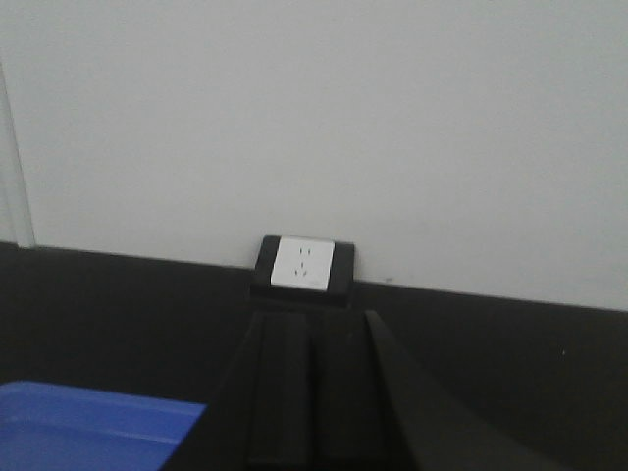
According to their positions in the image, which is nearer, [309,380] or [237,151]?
[309,380]

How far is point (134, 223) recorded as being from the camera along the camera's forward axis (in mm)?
825

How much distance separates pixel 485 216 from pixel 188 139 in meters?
0.47

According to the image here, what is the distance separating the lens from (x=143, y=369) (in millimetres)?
574

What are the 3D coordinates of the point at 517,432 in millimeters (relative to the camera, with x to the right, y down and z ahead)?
(207, 217, 499)

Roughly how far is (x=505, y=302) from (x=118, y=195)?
638 mm

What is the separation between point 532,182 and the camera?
0.69 metres

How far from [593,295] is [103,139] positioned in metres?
0.79

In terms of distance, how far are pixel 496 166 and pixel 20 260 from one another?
779mm

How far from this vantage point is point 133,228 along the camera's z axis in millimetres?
828

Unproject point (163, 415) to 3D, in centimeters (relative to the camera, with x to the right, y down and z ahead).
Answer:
(-14.6, 19.1, 47.6)

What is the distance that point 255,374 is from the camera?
0.09 meters

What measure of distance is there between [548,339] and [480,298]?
0.374 ft

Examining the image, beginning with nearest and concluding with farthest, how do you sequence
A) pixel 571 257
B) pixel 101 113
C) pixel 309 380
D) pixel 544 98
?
pixel 309 380 → pixel 544 98 → pixel 571 257 → pixel 101 113

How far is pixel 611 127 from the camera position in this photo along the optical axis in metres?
0.65

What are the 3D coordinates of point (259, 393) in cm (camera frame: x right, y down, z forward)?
(-0.9, 3.0, 8.3)

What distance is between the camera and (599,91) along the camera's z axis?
0.64 metres

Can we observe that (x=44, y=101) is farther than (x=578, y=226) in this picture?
Yes

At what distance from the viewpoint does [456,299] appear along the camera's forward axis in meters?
0.73

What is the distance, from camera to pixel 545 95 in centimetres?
65.4

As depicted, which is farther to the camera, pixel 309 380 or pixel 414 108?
pixel 414 108

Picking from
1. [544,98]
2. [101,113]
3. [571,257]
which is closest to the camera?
[544,98]

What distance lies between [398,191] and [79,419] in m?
0.50
